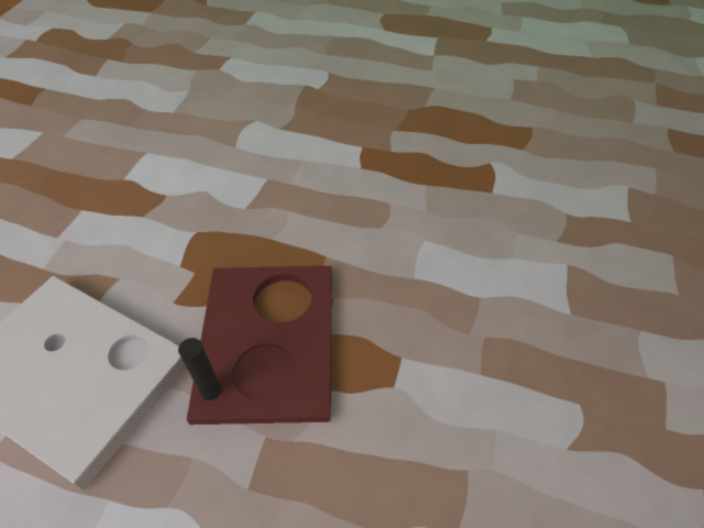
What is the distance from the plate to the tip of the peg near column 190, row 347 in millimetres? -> 66
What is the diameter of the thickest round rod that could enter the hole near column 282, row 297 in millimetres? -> 51
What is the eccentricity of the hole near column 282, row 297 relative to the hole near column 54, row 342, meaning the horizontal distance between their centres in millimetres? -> 186
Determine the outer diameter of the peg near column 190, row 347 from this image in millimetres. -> 16
